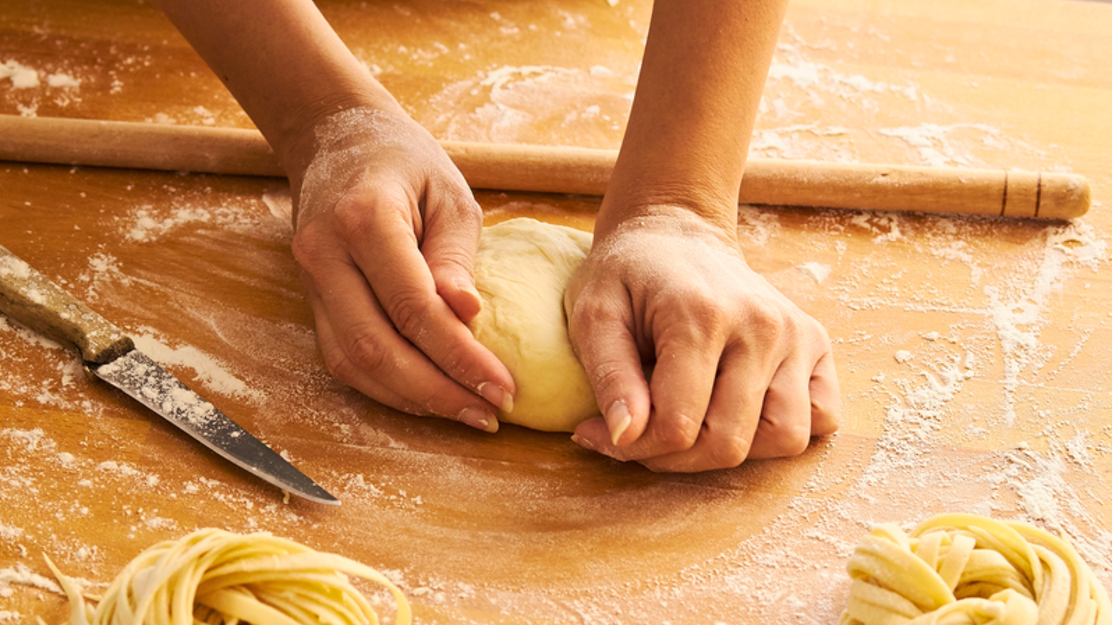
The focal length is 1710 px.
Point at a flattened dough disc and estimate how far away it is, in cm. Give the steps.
Location: (534, 320)
Opposite edges: (516, 220), (553, 432)
Span in the image = sqrt((553 - 516)^2 + (432 - 220)^2) = 215 px
Real span: about 9.2 cm
Depth = focal length * real span / span in the image = 1710 * 9.2 / 215 = 73.2 cm
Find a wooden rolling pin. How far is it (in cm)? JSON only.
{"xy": [475, 160], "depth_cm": 83.7}
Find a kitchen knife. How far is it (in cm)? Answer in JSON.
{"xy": [102, 348], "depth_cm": 72.2}
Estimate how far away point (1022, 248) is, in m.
0.829
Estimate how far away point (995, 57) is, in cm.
94.3
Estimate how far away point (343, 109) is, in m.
0.790
